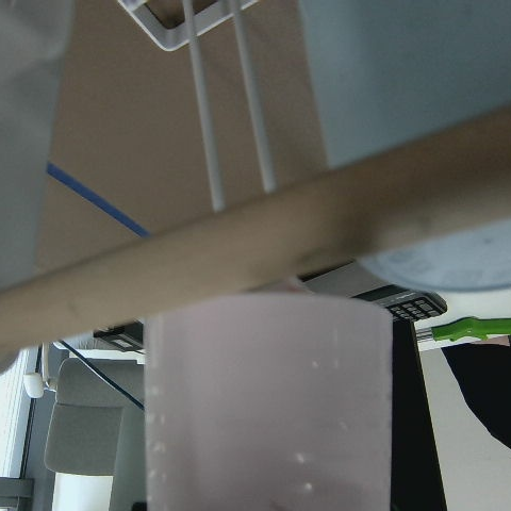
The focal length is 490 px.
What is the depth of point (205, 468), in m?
0.094
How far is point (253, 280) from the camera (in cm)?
7.3
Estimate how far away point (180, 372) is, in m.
0.099
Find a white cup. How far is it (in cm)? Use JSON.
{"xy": [268, 385], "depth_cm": 9.2}
